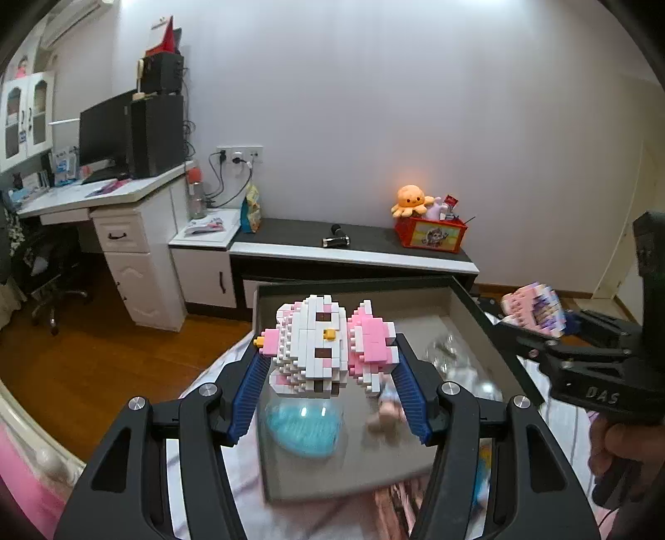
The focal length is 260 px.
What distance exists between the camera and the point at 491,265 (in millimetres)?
1534

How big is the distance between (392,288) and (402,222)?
0.998 meters

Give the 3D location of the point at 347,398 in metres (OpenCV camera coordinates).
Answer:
(0.022, 0.129, 0.242)

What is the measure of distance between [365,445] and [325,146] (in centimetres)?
122.9

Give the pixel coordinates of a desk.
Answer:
[104, 200]

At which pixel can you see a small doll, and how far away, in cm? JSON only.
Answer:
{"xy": [386, 409], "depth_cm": 19.5}

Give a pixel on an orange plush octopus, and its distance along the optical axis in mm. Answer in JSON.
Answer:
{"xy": [411, 199], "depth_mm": 1125}

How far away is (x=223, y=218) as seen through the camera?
1.198 m

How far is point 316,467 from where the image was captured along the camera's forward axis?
0.579 ft

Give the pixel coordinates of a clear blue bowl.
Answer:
(306, 428)

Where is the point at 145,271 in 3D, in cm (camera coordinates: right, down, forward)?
(-77.6, -0.5, 90.2)

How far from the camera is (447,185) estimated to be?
1.247 m

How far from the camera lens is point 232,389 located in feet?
0.257

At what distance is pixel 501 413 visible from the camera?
0.200ft

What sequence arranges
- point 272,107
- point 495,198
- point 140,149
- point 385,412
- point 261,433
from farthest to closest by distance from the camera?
point 495,198 > point 272,107 > point 140,149 > point 385,412 > point 261,433

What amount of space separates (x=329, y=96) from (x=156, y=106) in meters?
0.791

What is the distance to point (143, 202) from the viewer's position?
2.539ft

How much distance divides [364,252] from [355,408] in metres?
0.935

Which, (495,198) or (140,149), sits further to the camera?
(495,198)

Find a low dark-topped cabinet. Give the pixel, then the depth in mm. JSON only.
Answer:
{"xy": [353, 249], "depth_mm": 1135}

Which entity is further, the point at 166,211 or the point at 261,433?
the point at 166,211

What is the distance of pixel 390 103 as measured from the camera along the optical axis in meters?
1.018
